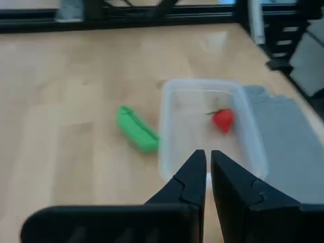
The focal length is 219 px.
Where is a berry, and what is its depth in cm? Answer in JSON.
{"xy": [223, 119], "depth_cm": 32.5}
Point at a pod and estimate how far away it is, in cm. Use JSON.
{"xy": [138, 128], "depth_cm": 29.5}
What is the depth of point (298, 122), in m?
0.353
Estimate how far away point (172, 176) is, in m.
0.233
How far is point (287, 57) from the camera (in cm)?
72.7
